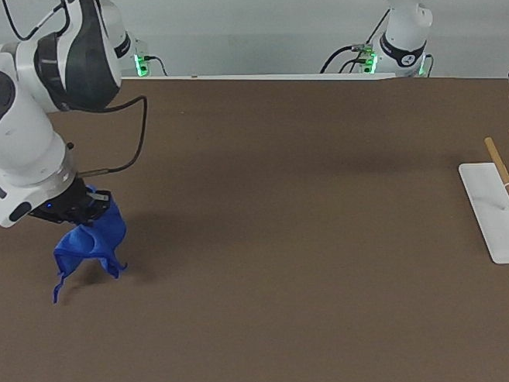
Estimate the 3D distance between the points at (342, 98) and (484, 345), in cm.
64.4
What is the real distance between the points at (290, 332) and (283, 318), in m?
0.028
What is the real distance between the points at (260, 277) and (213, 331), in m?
0.136
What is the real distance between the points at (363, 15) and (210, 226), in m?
1.228
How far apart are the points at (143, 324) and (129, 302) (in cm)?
5.2
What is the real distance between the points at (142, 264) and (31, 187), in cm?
37.6
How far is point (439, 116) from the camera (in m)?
1.174
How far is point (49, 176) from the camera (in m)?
0.610
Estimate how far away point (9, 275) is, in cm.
92.1
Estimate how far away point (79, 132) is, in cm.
113.2
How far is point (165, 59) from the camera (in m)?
1.971
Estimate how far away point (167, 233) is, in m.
0.979
